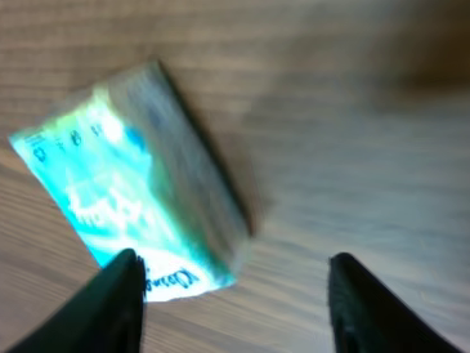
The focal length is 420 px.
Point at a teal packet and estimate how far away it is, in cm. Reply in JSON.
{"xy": [117, 159], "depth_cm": 12.0}
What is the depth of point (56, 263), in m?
0.21
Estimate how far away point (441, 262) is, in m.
0.13
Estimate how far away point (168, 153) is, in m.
0.13
